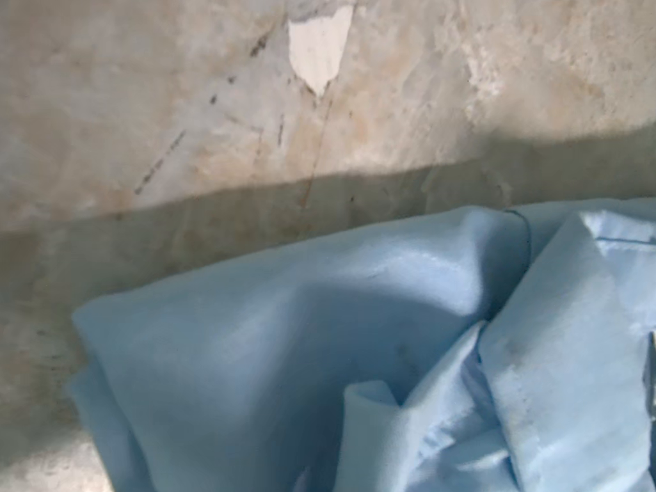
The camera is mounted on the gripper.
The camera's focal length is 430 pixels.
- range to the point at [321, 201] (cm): 12
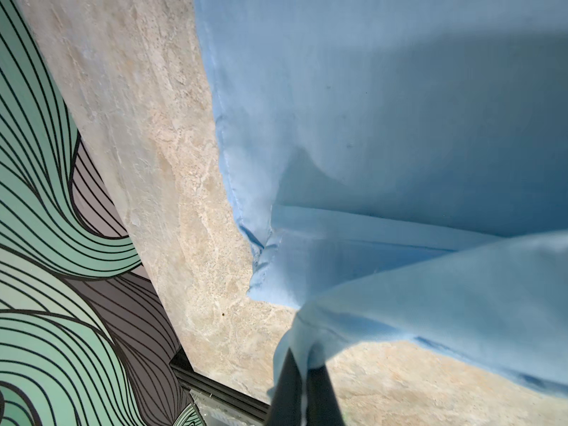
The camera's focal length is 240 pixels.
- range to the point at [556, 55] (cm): 9
